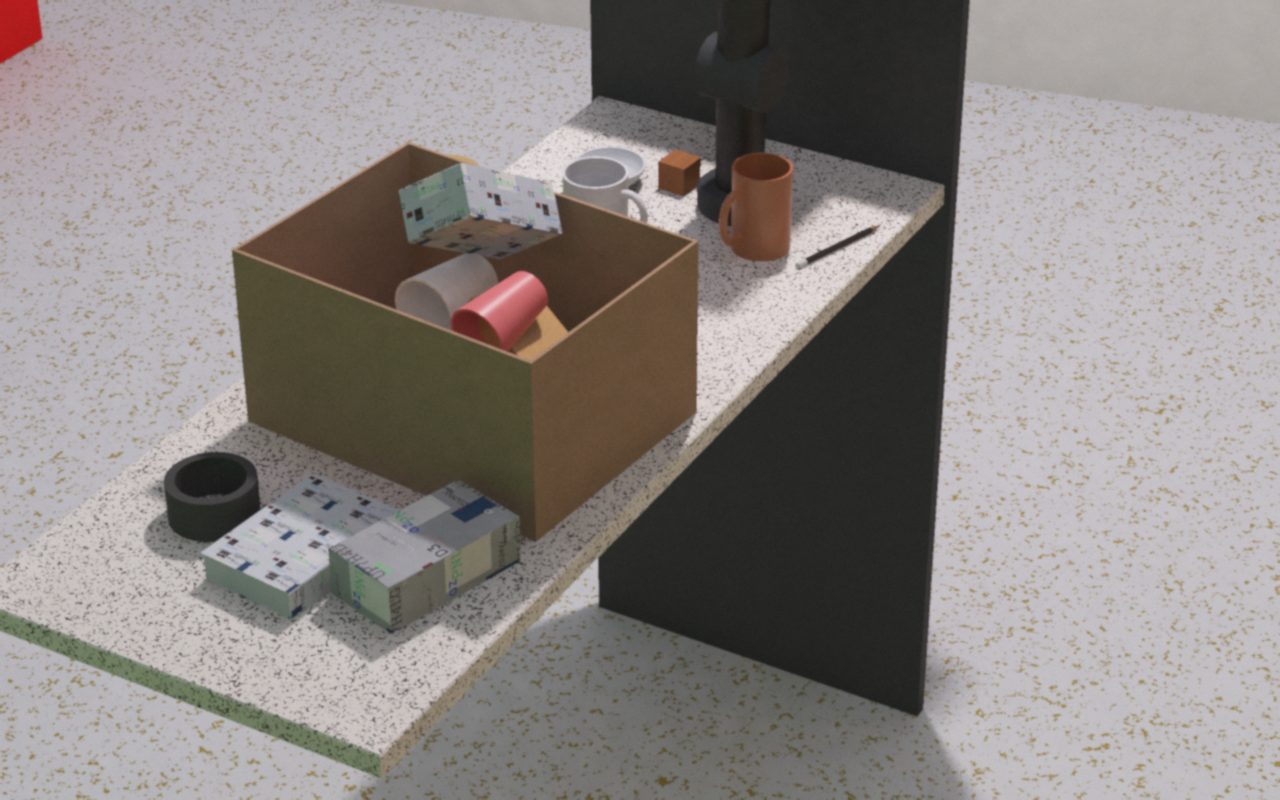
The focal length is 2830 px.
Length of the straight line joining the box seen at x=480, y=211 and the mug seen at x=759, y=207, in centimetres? 51 centimetres.
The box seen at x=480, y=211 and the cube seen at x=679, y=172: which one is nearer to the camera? The box.
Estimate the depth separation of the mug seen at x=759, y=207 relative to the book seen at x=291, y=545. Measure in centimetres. 51 centimetres.
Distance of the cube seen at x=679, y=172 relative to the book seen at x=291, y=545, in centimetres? 89 centimetres.
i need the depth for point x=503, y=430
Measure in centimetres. 291 centimetres.
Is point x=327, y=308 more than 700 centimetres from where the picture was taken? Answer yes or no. No.
